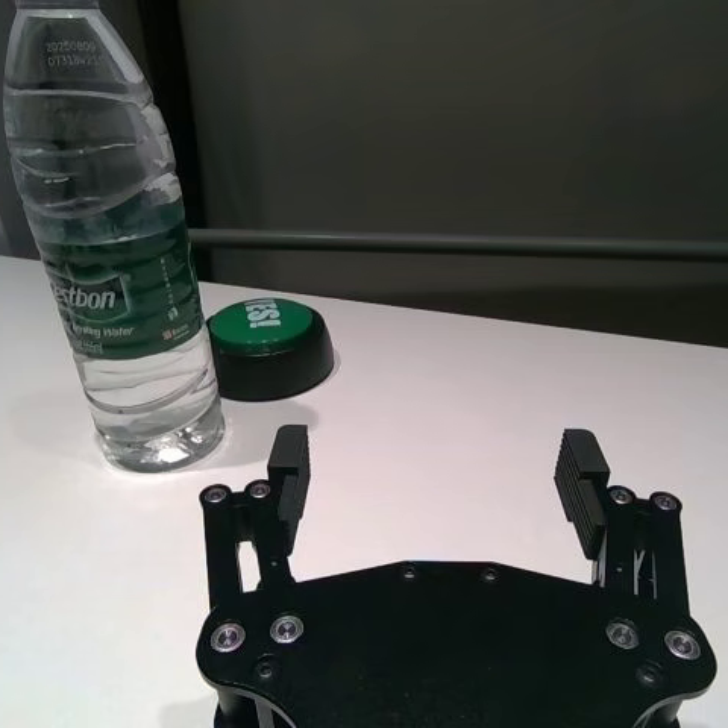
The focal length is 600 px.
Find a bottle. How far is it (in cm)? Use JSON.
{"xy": [90, 144], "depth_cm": 21.3}
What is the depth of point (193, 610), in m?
0.222
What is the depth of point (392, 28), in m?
0.755
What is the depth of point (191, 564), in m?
0.241
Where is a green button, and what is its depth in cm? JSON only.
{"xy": [261, 325], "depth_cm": 35.2}
